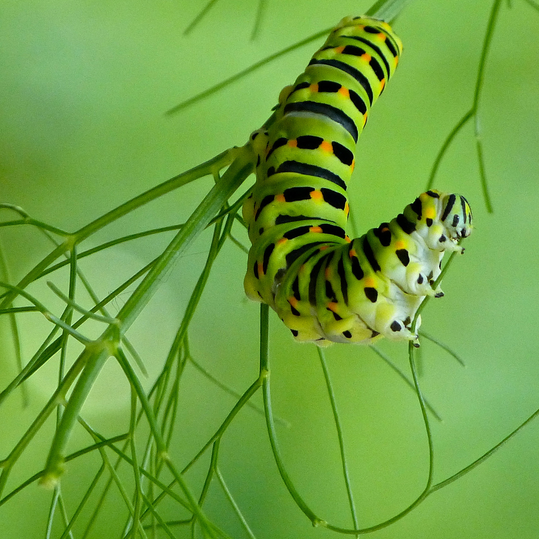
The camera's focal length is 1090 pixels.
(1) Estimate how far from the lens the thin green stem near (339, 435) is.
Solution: ~8.8 centimeters.
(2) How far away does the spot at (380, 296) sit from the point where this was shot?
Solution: ~7.4 centimeters.
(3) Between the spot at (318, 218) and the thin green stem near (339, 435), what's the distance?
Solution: ~1.8 centimeters.
